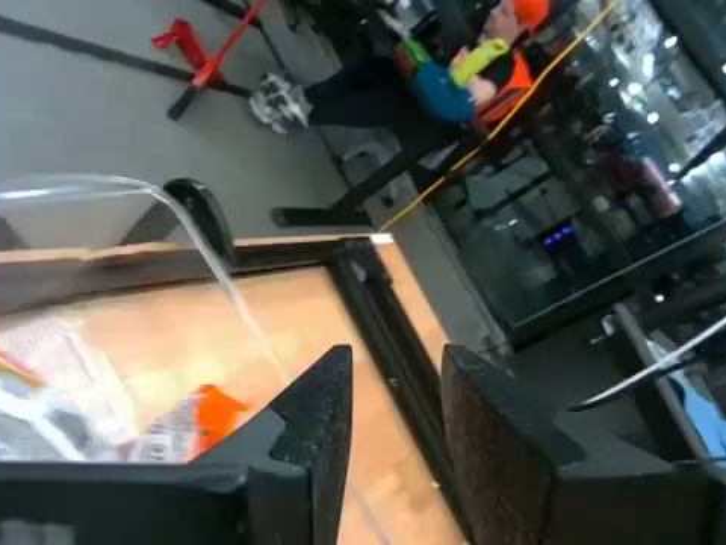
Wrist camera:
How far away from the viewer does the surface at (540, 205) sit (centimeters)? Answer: About 319.6cm.
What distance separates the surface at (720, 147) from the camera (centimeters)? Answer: About 273.5cm.
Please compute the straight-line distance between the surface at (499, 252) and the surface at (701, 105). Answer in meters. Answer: About 1.372m.
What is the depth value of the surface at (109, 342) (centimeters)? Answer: About 28.5cm.
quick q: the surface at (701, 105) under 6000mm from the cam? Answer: Yes.
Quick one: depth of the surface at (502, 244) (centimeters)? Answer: About 332.5cm.
